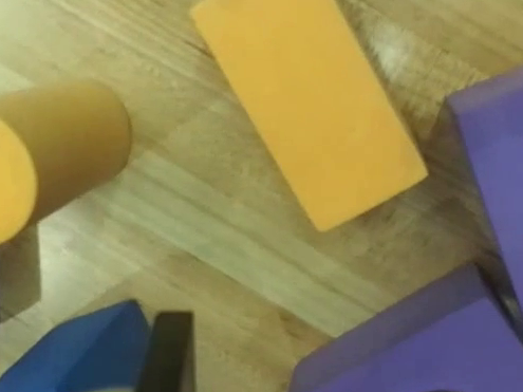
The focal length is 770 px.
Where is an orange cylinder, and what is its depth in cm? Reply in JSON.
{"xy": [12, 153], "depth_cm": 20.1}
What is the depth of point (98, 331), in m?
0.264
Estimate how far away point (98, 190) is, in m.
0.284
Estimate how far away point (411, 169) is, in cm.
22.4
